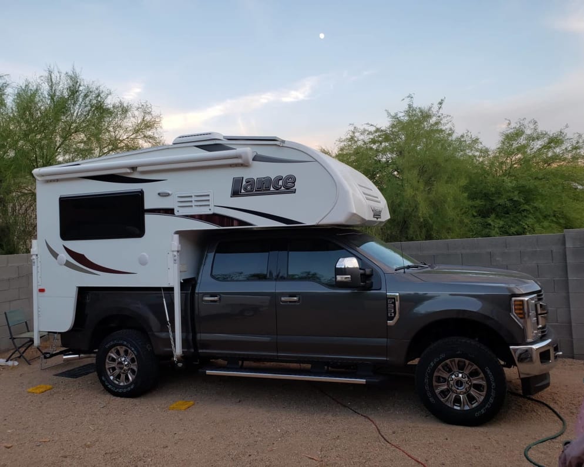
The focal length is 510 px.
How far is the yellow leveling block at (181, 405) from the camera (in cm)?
594.3
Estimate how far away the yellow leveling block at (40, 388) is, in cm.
681.4
